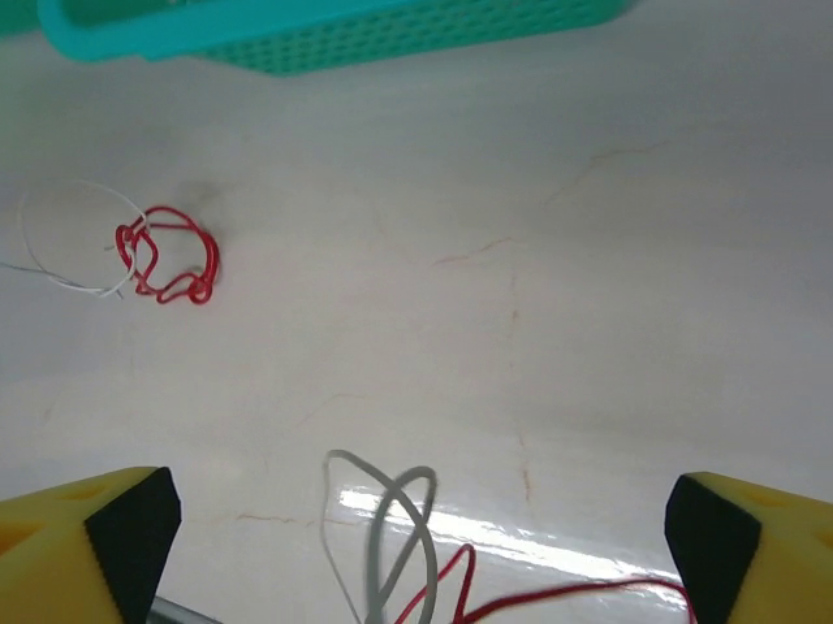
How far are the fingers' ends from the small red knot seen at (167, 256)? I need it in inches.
11.3 inches
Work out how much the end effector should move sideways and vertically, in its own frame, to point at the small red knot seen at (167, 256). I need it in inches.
left 6.3 inches, down 1.6 inches
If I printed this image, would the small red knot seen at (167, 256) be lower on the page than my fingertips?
no
